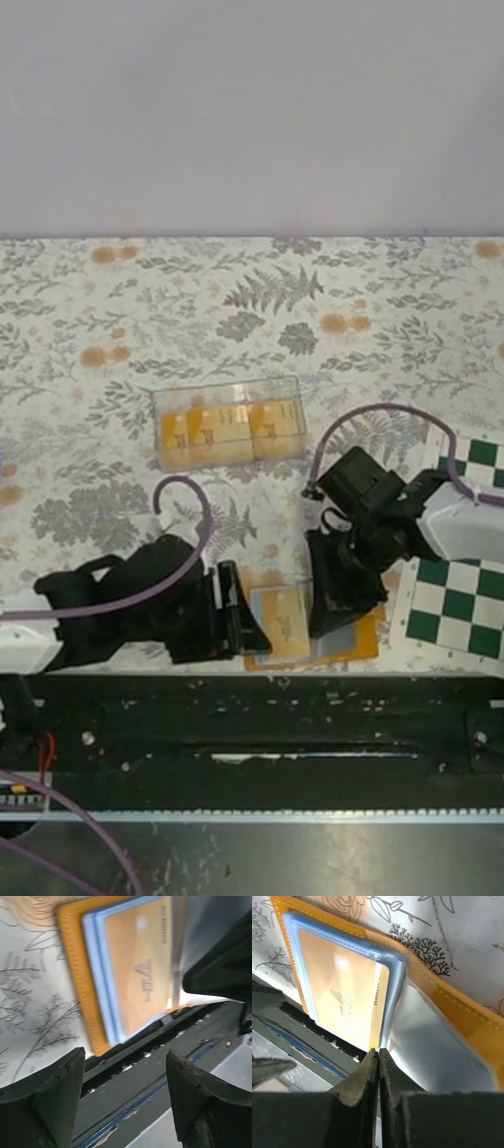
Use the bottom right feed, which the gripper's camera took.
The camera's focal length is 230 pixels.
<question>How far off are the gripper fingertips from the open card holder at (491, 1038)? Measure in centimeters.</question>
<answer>7.6 cm</answer>
